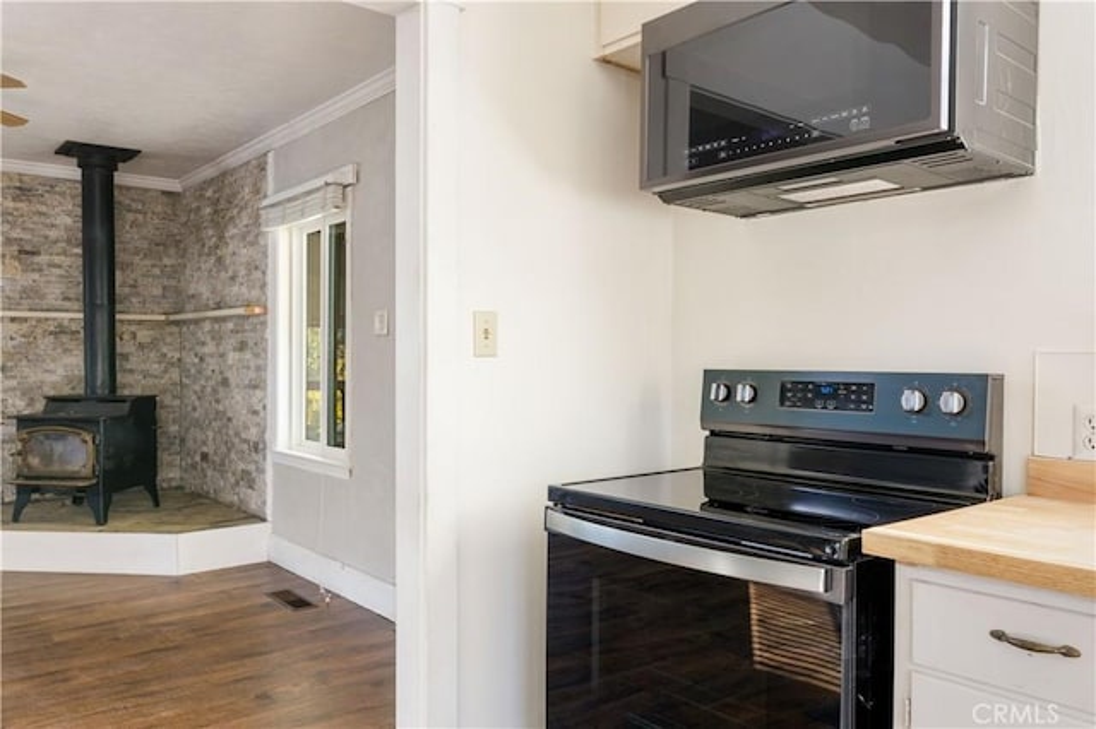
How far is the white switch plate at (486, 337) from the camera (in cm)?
194.6
